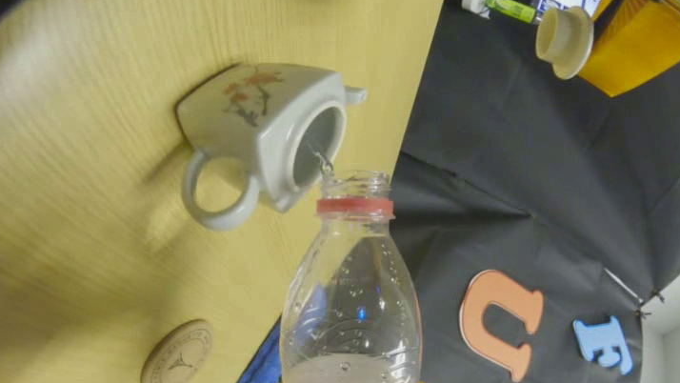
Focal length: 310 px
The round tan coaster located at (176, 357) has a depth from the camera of 23.7 cm.
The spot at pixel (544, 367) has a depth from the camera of 57.4 cm.
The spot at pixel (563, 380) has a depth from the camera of 54.5 cm.
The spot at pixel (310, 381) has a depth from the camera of 8.6 cm.
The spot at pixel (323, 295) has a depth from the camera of 9.6 cm.
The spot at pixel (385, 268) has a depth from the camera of 10.0 cm.
